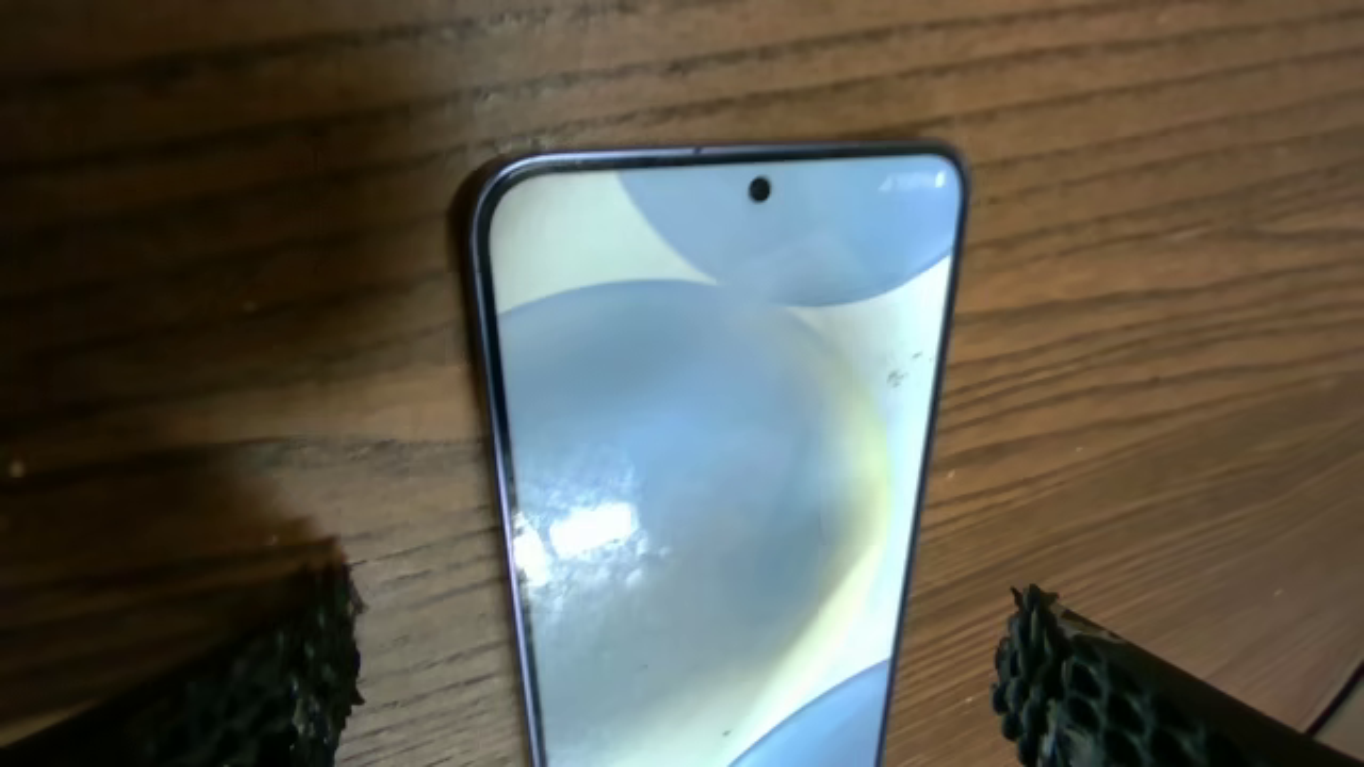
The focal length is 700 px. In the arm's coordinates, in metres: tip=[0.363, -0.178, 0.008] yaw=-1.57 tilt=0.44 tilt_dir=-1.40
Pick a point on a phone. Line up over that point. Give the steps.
Phone: at (712, 284)
Spot straight below the gripper: (632, 560)
Gap right in the picture ≈ 0.012 m
Gap up in the picture ≈ 0.044 m
Picture right, in the arm's axes = (cos(yaw), sin(yaw)) = (cos(-1.57), sin(-1.57)) = (0.001, -1.000)
Picture up, in the arm's axes = (-sin(yaw), cos(yaw)) = (1.000, 0.001)
Move = gap right · picture right + gap up · picture up = 0.012 · (0.001, -1.000) + 0.044 · (1.000, 0.001) = (0.044, -0.012) m
New position = tip + move = (0.363, -0.178) + (0.044, -0.012) = (0.407, -0.190) m
Distance to move = √(0.044² + (-0.012)²) = 0.046 m
Lined up before the move (within 0.02 m)? 0.046 ≥ 0.02, so no
